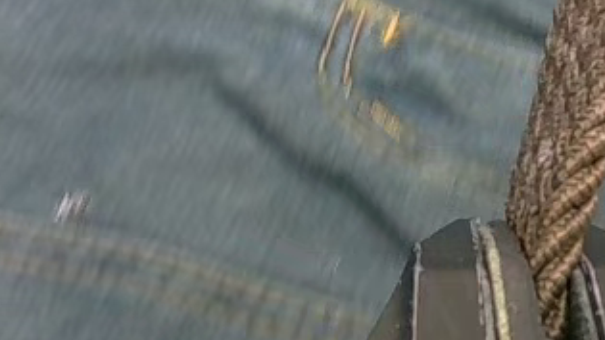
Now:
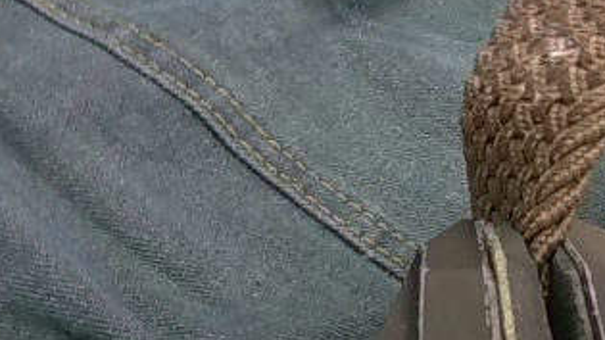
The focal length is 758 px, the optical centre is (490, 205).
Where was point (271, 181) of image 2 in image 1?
out of view
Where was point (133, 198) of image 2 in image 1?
hidden
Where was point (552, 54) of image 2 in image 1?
moved
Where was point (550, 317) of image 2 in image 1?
on the gripper
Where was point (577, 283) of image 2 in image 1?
on the gripper
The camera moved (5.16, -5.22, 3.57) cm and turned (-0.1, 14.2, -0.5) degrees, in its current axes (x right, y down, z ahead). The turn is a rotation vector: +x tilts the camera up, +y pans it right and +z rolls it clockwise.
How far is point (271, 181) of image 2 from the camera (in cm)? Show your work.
In image 1: out of view, so can't triangulate
Depth by eye ≈ 19.1 cm
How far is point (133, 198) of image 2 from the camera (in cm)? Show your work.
In image 1: hidden, so can't triangulate
Depth by eye ≈ 17.6 cm
